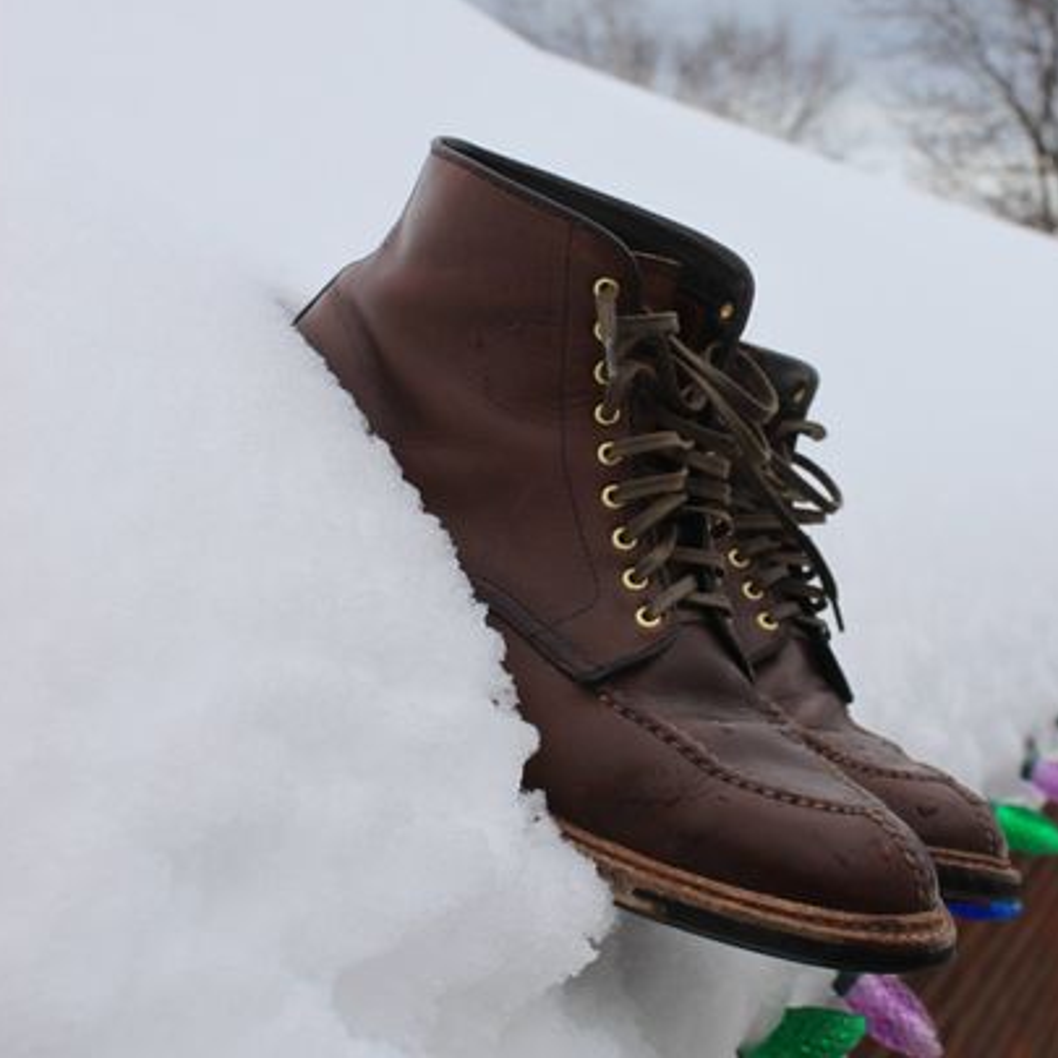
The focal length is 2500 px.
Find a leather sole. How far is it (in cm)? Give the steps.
Location: (766, 915)
Edge pixels: (562, 832), (949, 957)
Span in the image = √((949 − 562)² + (957 − 832)²) = 407 px
Actual span ≈ 11.8 cm
Depth = focal length × actual span / span in the image = 2500 × 11.8 / 407 = 72.5 cm
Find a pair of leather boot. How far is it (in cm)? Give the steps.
Location: (651, 565)
Edge pixels: (432, 150), (871, 965)
Span in the image = √((871 − 432)² + (965 − 150)²) = 926 px
Actual span ≈ 29.8 cm
Depth = focal length × actual span / span in the image = 2500 × 29.8 / 926 = 80.5 cm
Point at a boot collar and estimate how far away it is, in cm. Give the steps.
Location: (630, 236)
Edge pixels: (437, 139), (751, 306)
Span in the image = √((751 − 437)² + (306 − 139)²) = 356 px
Actual span ≈ 11.7 cm
Depth = focal length × actual span / span in the image = 2500 × 11.7 / 356 = 82.2 cm
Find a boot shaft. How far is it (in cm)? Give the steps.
Location: (518, 382)
Edge pixels: (471, 147), (576, 675)
Span in the image = √((576 − 471)² + (675 − 147)²) = 538 px
Actual span ≈ 17.4 cm
Depth = focal length × actual span / span in the image = 2500 × 17.4 / 538 = 80.9 cm
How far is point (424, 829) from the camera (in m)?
0.71
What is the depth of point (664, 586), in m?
0.79
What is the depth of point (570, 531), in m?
0.80
